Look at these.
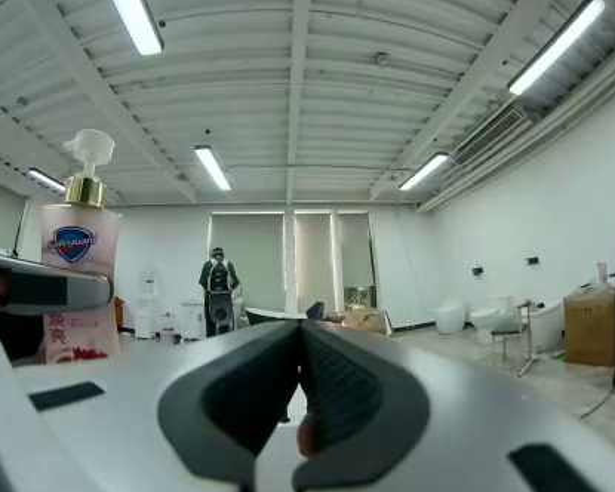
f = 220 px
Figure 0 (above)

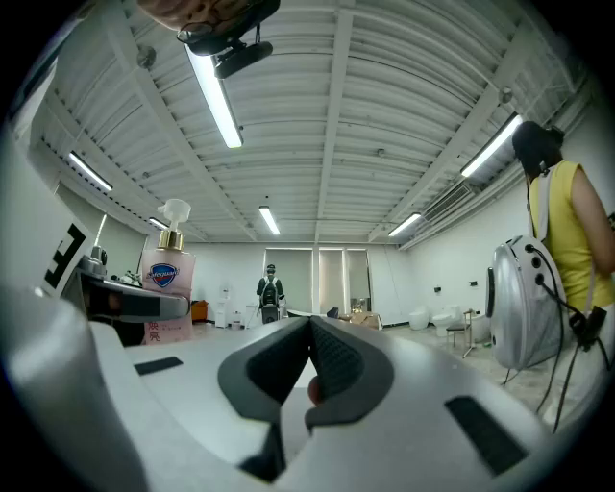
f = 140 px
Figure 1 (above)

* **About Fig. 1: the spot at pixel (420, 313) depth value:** 11.3 ft
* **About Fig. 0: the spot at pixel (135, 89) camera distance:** 5.3 ft
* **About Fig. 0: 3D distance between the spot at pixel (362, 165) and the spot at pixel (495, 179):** 8.0 ft
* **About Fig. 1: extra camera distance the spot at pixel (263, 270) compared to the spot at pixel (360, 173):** 7.9 ft
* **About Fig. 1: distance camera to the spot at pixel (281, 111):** 4.3 ft
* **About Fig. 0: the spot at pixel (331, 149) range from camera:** 10.2 ft
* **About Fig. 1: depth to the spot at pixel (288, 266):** 15.9 ft
